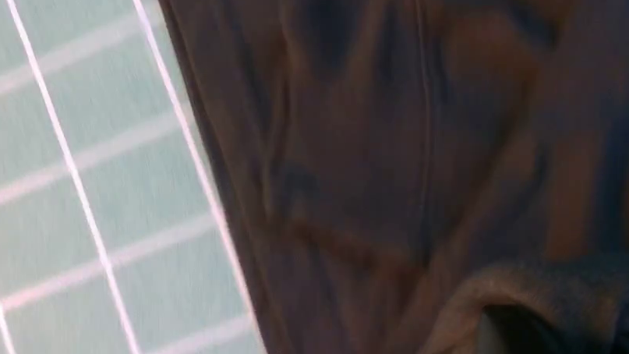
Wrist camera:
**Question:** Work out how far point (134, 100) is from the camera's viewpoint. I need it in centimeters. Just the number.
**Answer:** 26.4

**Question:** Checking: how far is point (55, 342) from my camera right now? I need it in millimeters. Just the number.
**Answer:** 267

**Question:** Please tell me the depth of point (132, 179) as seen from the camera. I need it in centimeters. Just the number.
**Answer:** 26.4

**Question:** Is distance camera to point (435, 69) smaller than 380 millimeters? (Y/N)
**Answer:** Y

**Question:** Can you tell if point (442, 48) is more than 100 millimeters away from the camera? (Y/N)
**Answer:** Y

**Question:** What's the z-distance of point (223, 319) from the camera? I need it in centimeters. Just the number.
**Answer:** 26.0

